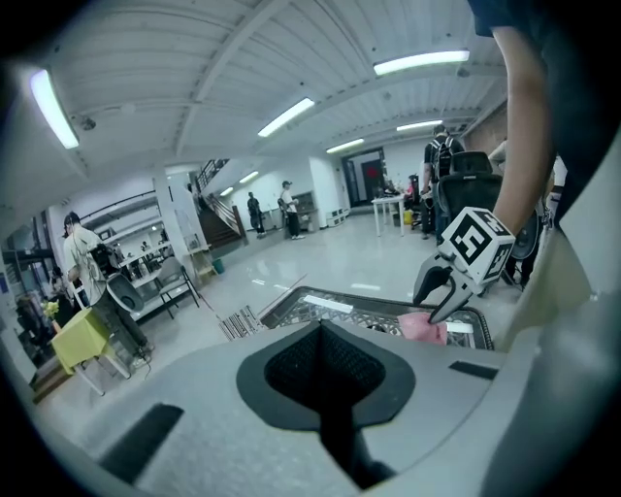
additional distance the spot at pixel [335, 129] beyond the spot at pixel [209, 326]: 7 feet.
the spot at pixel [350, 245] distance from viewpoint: 9 feet.
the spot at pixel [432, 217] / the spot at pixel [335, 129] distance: 11 feet.
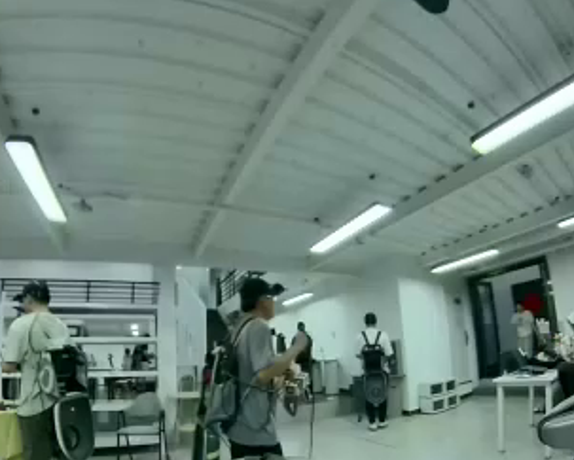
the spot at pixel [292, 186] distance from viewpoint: 10 feet.
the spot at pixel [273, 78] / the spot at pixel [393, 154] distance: 4 feet.
